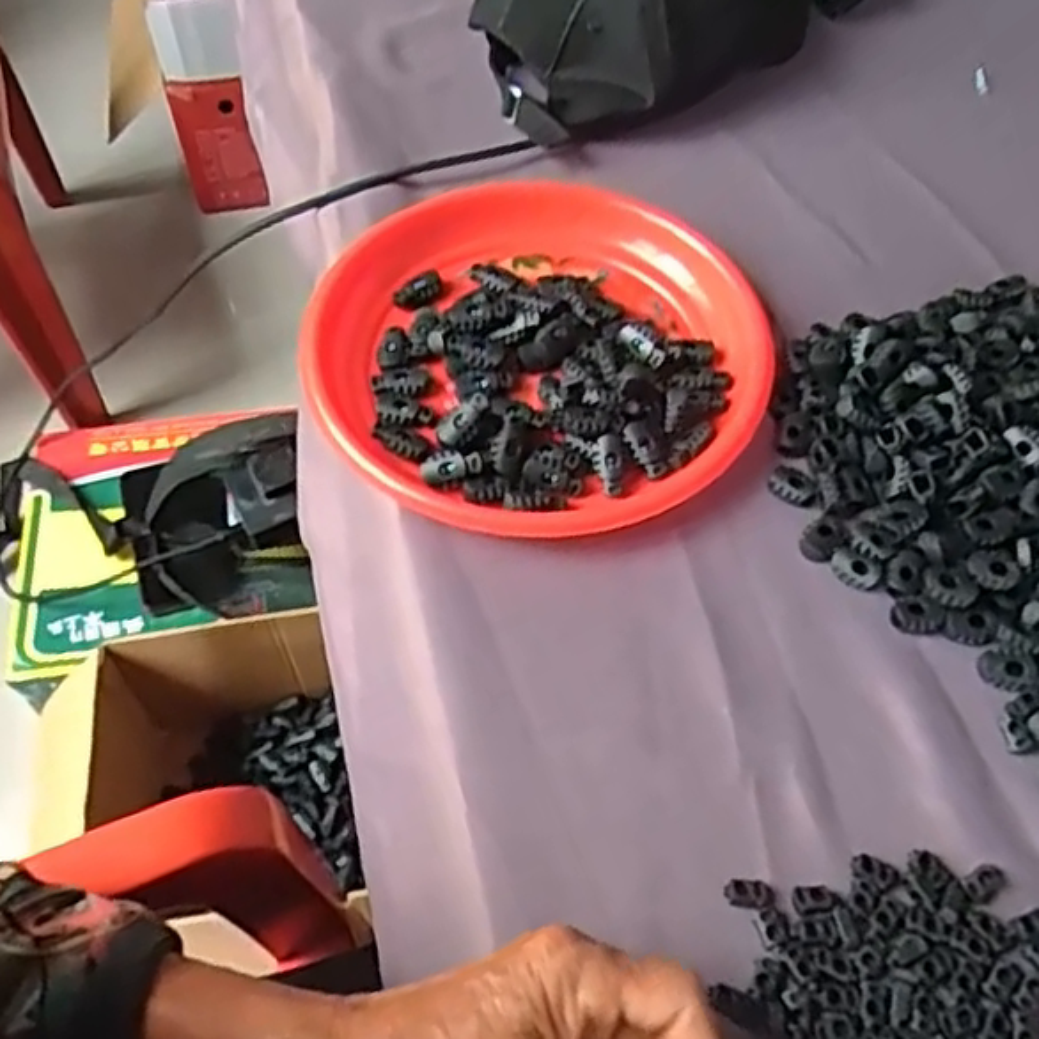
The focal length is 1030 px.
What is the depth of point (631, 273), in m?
0.48
